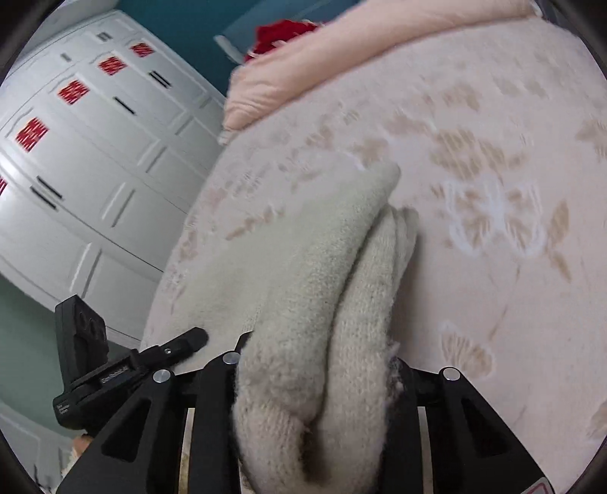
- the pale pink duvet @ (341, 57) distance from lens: 23 inches
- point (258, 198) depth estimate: 17 inches
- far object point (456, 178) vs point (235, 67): point (235, 67)
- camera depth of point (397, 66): 17 inches
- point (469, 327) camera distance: 5 inches
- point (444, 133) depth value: 10 inches
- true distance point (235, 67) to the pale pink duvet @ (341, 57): 57 inches
